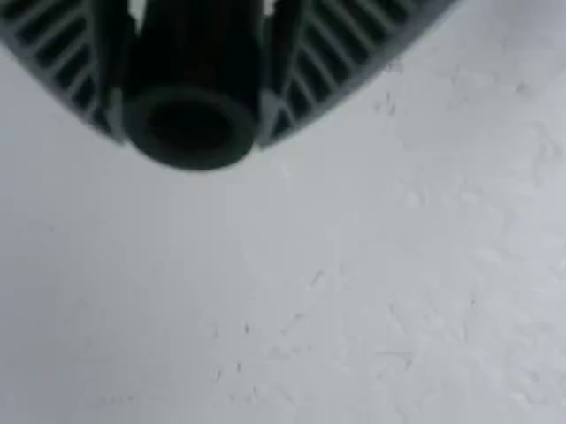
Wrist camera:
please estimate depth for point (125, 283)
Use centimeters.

25.7 centimeters

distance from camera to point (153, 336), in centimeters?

25.0 centimeters

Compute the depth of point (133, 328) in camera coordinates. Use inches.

9.9 inches

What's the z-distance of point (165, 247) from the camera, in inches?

10.3 inches

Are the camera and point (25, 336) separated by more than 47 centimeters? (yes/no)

no

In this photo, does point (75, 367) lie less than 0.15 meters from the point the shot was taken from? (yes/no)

no

